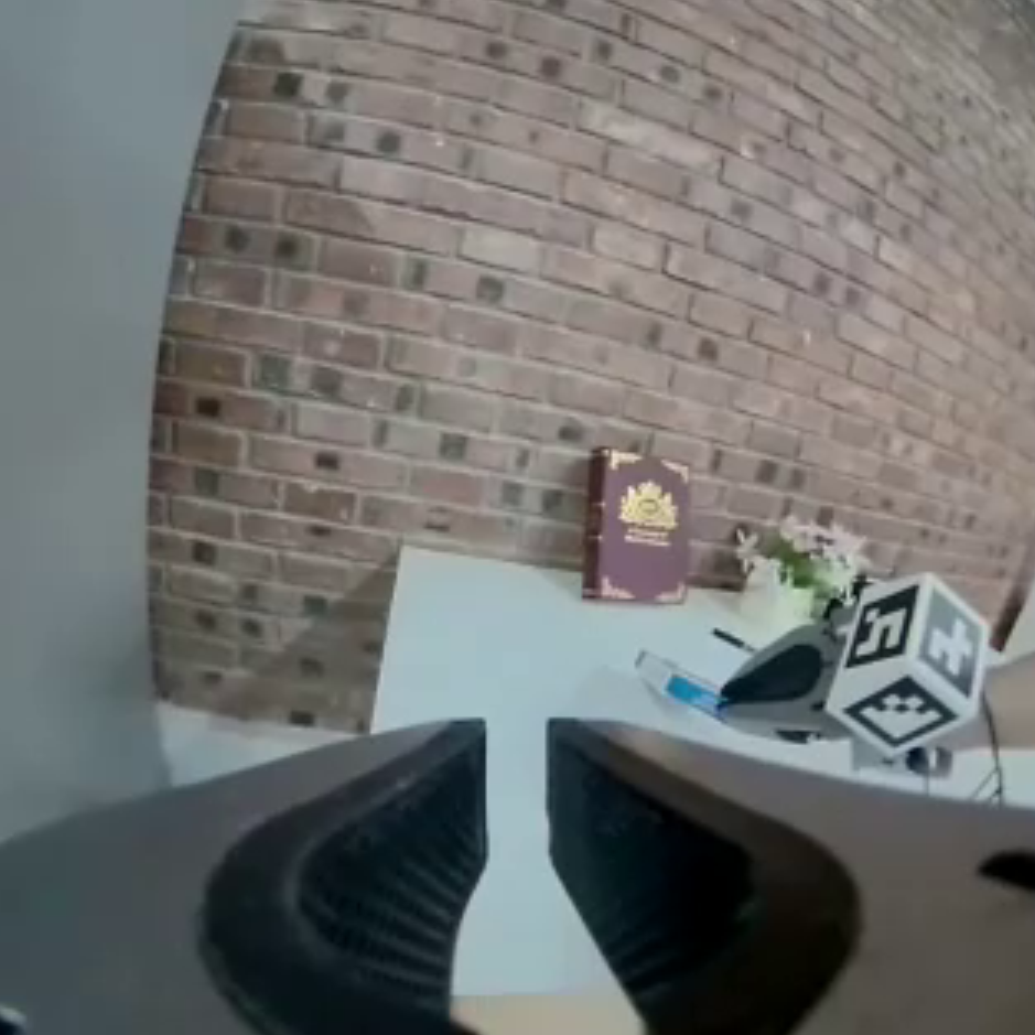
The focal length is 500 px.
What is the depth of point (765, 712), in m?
0.32
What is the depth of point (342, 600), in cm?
75.6
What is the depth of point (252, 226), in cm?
61.3
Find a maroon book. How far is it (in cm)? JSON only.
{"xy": [639, 497], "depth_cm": 71.8}
